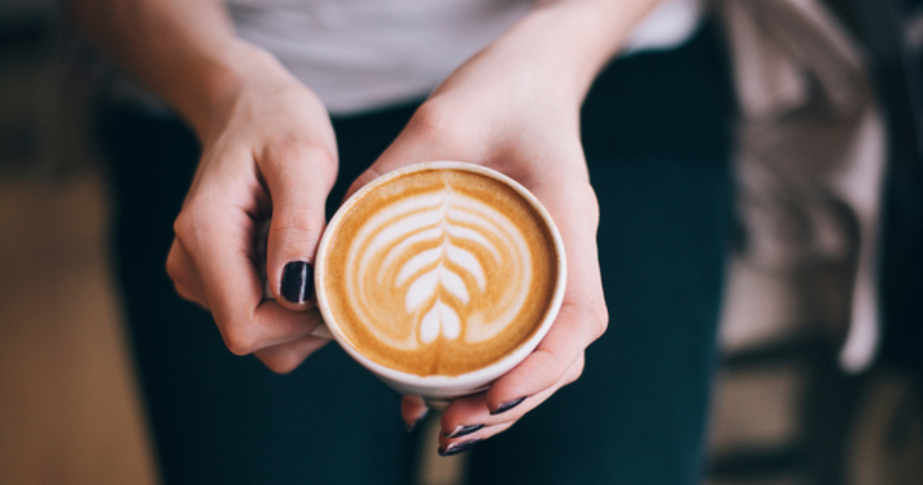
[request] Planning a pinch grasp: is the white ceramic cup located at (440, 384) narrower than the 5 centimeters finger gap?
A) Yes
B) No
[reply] B) No
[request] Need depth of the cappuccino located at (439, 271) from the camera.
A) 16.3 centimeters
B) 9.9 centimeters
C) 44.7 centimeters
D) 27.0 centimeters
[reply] D) 27.0 centimeters
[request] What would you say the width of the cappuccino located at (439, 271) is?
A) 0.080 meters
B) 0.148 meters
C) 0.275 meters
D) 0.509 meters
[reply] A) 0.080 meters
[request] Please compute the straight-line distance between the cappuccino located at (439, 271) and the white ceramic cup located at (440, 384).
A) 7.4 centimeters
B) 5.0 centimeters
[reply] B) 5.0 centimeters
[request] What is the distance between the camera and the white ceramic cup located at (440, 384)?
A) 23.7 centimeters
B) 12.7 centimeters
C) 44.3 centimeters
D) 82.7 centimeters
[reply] A) 23.7 centimeters
